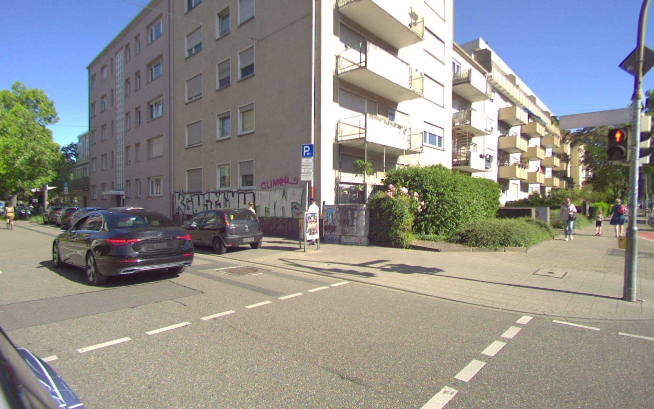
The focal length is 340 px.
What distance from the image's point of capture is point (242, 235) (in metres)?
11.0

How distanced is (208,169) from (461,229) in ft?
45.5

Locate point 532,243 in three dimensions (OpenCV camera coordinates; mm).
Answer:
(6608, 1205, 11231)

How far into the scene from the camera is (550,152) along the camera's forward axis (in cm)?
5312

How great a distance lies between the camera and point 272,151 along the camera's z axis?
1584 cm

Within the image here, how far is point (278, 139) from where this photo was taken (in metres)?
15.6

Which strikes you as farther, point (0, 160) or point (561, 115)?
point (0, 160)

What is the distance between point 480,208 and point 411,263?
731 cm

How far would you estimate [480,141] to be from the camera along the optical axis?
29448 millimetres

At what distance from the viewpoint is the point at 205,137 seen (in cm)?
1992

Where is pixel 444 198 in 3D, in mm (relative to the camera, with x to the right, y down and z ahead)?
(4167, -223, 12257)

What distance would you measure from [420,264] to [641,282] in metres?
4.33

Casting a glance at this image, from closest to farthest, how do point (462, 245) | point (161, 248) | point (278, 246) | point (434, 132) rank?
point (161, 248), point (462, 245), point (278, 246), point (434, 132)

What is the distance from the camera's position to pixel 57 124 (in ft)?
167

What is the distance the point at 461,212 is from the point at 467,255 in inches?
124

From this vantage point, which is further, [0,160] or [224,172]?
[0,160]

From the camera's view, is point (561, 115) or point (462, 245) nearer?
point (561, 115)

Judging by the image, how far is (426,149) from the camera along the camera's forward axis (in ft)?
68.2

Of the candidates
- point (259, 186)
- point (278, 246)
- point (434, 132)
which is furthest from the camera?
point (434, 132)

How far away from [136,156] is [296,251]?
2209 centimetres

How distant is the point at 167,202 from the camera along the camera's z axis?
2291cm

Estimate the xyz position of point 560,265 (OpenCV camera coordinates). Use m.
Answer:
(5.85, 1.48, 8.75)

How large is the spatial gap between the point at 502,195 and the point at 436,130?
7043mm
